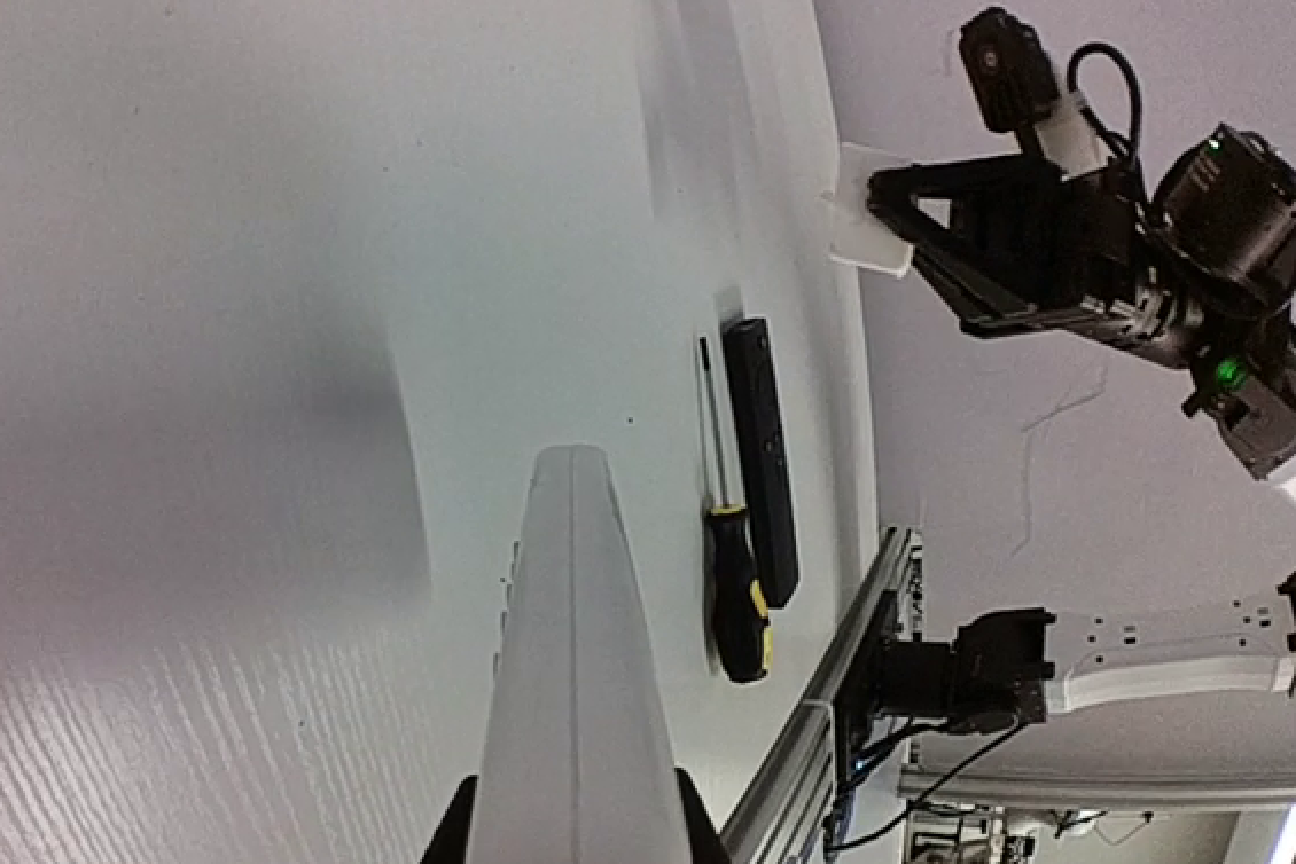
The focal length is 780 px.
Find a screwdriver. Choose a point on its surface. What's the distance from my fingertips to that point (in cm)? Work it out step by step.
Where the fingertips would meet: pixel (570, 811), depth ≈ 9.3 cm
Screwdriver: pixel (739, 606), depth ≈ 33.2 cm
Forward = object depth - fingertip depth = 33.2 - 9.3 = 23.9 cm
Right of the fingertips ≈ 7.4 cm
Down from the fingertips ≈ 3.5 cm
Straight-line distance = √(forward² + right² + down²) = √(23.9² + 7.4² + 3.5²) = 25.3 cm
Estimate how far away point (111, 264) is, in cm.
12.6
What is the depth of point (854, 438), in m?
0.598
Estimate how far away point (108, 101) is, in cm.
12.3
